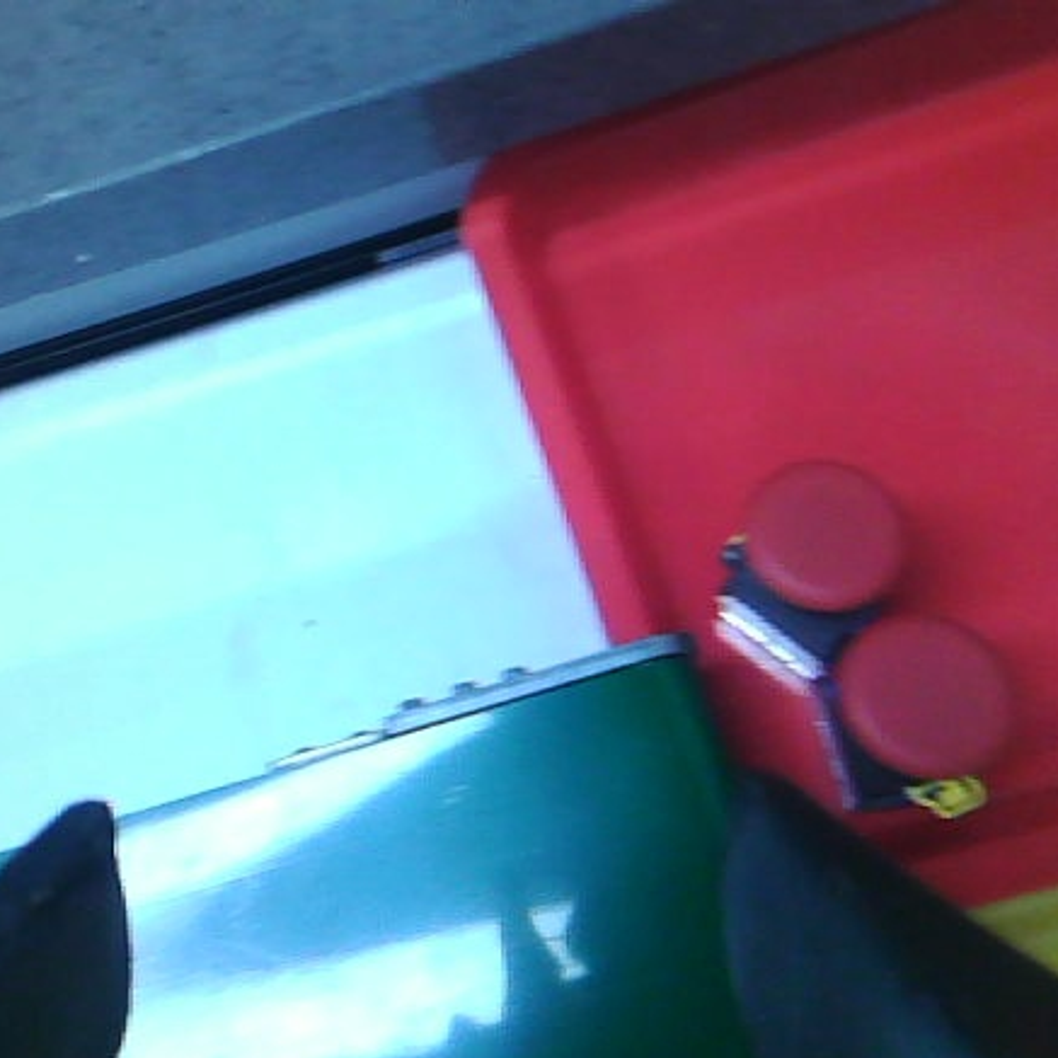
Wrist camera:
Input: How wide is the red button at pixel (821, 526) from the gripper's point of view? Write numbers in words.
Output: Four centimetres
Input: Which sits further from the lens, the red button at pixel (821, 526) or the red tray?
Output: The red tray
